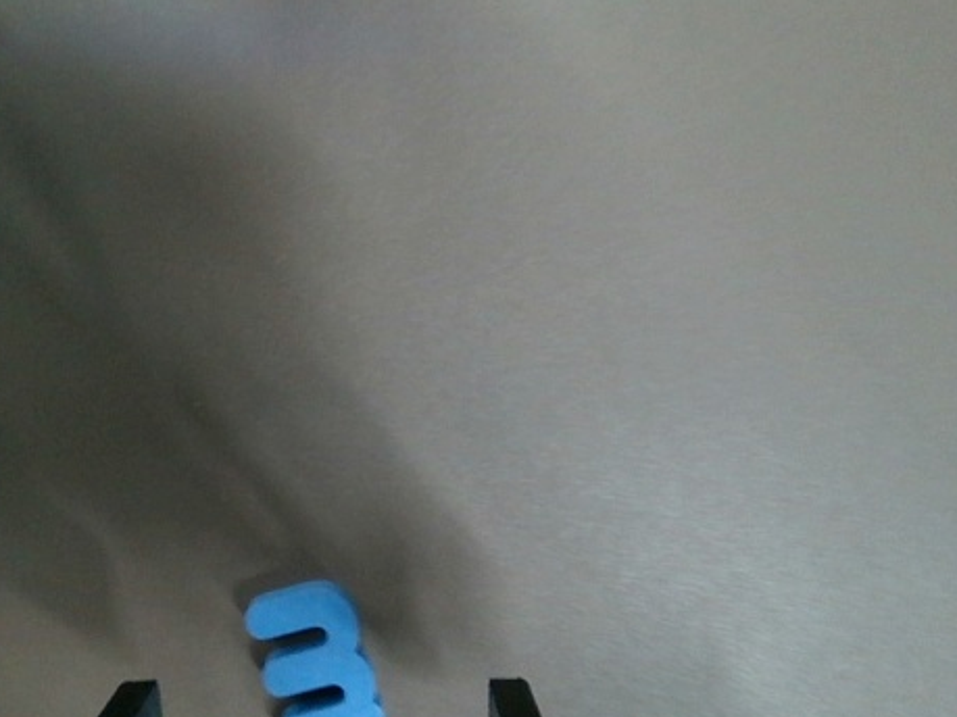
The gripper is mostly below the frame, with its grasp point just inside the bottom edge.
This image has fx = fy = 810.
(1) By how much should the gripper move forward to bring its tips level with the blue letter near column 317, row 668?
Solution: Around 19mm forward.
